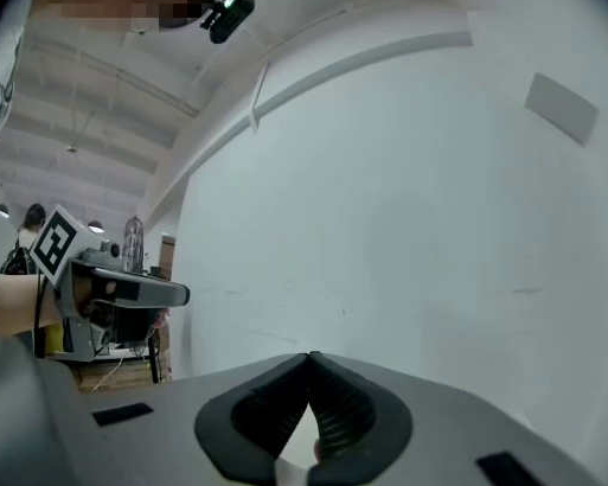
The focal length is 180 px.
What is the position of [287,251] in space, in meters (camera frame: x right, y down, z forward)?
(-0.063, 0.033, 0.675)

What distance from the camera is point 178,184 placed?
73.11 inches

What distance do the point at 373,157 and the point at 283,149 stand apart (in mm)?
468

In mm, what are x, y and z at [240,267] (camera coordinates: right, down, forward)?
(-304, 112, 822)

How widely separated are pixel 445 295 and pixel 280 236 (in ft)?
1.92

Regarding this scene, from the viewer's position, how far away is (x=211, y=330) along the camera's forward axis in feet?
2.86

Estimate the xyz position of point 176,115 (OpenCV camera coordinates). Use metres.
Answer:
(-2.095, -2.150, 2.326)

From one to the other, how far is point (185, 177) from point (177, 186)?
28.8 centimetres

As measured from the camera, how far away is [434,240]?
41.1cm

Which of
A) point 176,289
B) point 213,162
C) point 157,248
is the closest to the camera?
point 176,289

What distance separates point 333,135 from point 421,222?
1.649ft

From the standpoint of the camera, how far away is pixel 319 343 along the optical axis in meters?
0.51

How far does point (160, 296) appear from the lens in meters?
0.15

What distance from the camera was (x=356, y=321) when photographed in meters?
0.47

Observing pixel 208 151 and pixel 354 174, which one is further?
pixel 208 151

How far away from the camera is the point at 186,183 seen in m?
1.83

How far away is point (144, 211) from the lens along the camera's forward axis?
333.3 centimetres

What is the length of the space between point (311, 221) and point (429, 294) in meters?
0.44

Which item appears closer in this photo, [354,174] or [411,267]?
[411,267]

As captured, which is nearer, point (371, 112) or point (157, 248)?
point (371, 112)

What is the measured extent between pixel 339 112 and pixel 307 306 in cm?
82.2

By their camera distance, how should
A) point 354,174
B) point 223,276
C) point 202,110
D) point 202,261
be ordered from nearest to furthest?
point 354,174, point 223,276, point 202,261, point 202,110

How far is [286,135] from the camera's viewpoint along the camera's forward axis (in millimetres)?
873
